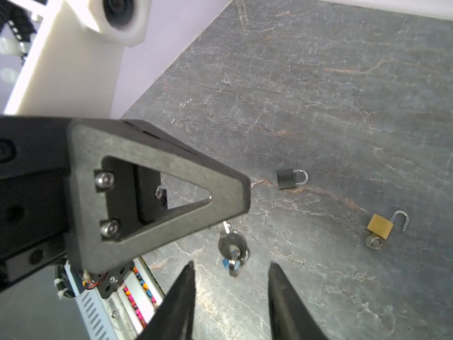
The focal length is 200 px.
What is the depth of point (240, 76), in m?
0.504
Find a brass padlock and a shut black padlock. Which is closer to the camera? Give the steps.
Brass padlock: at (380, 226), depth: about 28.3 cm
Shut black padlock: at (289, 179), depth: about 34.7 cm
Compare the depths: 28.3 < 34.7
Answer: brass padlock
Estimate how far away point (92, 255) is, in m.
0.093
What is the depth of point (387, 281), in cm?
26.4
